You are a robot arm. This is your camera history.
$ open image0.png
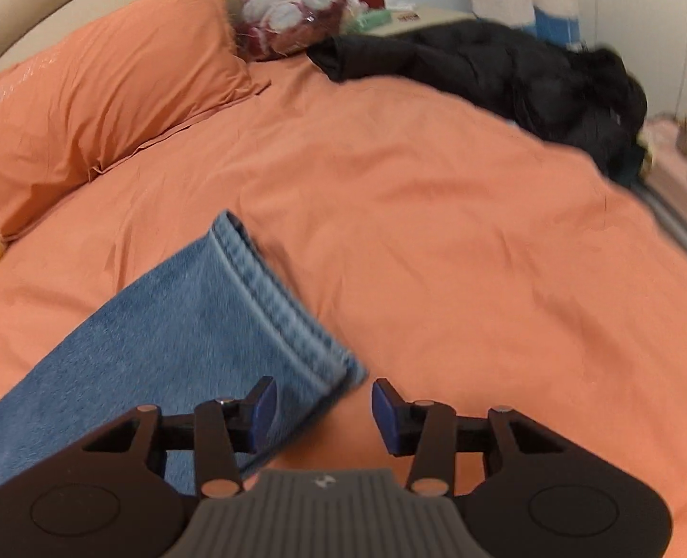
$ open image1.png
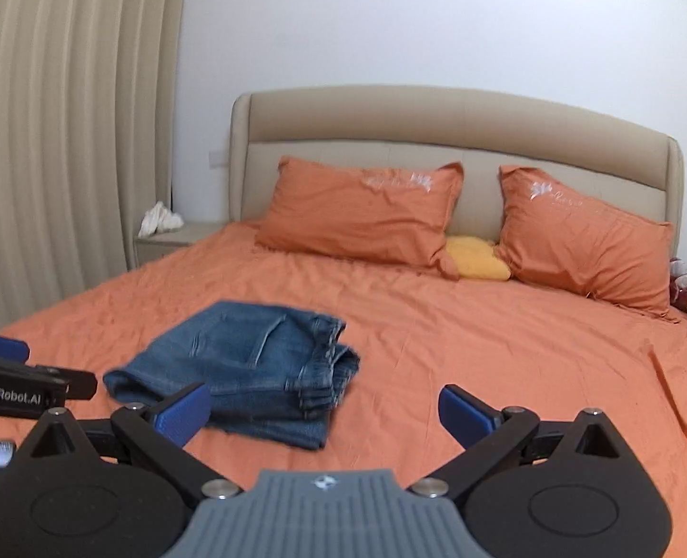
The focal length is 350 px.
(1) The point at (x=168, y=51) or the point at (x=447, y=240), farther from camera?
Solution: The point at (x=168, y=51)
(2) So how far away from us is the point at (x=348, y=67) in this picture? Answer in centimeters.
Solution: 132.2 centimeters
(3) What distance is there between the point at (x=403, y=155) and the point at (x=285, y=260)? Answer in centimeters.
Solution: 60.3 centimeters
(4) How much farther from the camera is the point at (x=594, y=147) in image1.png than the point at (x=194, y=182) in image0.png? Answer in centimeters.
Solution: 65.0 centimeters
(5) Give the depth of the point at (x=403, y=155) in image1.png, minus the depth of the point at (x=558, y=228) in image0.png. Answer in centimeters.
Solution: 103.1 centimeters
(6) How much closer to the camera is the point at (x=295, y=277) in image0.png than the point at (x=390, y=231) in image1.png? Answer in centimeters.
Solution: 80.4 centimeters
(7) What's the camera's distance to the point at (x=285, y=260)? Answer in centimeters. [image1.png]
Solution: 108.1 centimeters
